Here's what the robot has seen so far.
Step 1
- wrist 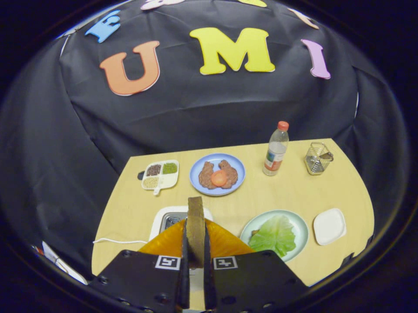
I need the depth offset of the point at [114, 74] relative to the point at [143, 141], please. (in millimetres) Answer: -277 millimetres
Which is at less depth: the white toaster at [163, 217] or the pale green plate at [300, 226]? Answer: the white toaster
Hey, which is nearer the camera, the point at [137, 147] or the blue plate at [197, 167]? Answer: the blue plate at [197, 167]
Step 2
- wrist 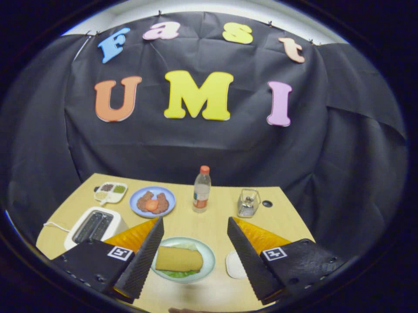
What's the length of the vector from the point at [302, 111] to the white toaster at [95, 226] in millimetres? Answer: 1127 millimetres
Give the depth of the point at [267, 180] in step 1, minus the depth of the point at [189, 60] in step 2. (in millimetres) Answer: -94 millimetres
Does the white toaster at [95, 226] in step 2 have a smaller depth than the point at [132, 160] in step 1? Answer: yes
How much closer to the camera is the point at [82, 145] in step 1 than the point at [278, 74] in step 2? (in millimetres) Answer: 96 millimetres
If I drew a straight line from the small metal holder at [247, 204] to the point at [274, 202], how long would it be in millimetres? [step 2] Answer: 195 millimetres
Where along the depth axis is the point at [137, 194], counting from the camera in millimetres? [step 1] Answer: 475 millimetres
